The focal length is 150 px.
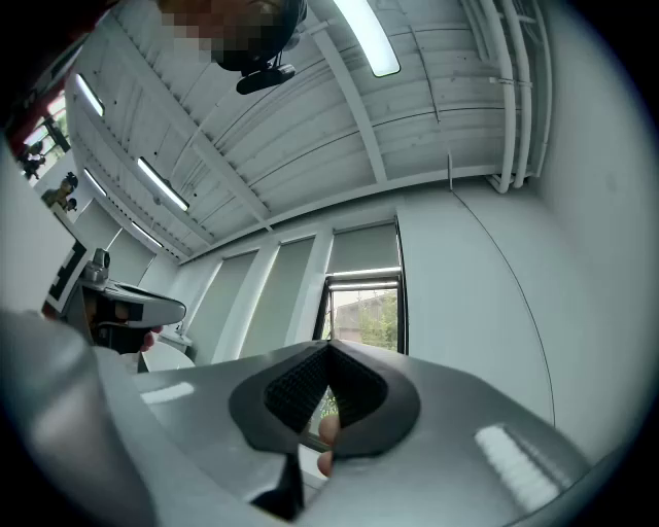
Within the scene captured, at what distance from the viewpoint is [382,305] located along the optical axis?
1.339m

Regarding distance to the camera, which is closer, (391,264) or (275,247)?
(391,264)

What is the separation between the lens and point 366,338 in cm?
130.0

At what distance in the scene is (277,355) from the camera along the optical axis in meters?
0.080

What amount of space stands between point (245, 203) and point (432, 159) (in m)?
2.241

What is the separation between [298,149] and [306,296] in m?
1.472

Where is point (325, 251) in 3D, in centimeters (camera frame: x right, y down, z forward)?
(-2.8, -12.1, 160.1)

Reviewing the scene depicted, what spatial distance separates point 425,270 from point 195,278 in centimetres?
433.3

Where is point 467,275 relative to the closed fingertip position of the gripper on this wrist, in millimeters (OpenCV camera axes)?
(859, 20, 662)

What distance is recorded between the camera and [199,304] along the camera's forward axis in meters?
2.501

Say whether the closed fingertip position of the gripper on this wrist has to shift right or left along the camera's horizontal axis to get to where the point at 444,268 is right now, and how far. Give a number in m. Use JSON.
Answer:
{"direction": "right", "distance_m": 0.748}

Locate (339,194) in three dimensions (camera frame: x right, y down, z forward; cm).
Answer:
(11.3, -73.9, 157.8)

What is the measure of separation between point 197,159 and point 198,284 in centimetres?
242.8

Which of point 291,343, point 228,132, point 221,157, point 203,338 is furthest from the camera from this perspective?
point 203,338

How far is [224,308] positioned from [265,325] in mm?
1006

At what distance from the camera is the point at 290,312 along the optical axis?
145.6 cm

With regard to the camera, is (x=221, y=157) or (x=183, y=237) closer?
(x=221, y=157)

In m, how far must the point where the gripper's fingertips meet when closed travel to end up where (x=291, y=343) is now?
1.067

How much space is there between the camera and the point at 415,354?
2.235ft

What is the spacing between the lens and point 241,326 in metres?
1.532

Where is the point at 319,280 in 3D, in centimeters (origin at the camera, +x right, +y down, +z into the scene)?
(-8.3, 15.9, 143.4)

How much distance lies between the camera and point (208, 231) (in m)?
2.890

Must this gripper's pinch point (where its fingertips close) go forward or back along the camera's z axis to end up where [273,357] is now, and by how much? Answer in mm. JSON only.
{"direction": "back", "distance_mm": 29}

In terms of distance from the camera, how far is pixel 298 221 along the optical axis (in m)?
2.008

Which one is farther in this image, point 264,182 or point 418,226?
point 264,182

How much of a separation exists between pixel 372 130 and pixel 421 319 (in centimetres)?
142.9

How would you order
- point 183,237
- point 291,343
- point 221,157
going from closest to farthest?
point 291,343
point 221,157
point 183,237
